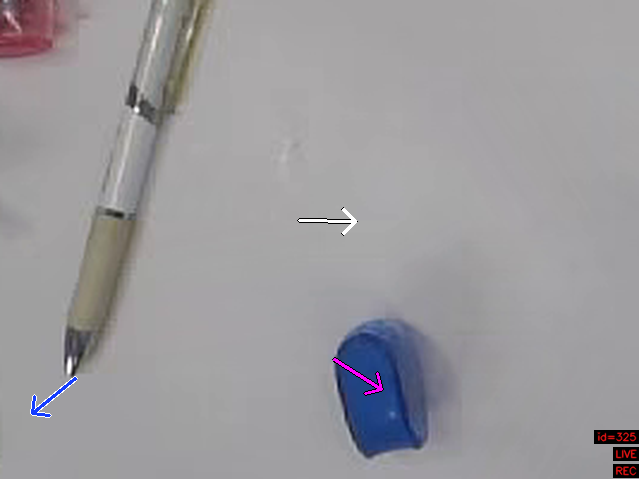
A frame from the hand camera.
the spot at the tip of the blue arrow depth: 40.2cm
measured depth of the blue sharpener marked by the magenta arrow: 33.5cm
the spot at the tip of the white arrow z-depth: 37.4cm
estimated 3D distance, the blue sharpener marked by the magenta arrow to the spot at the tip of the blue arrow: 13.1cm
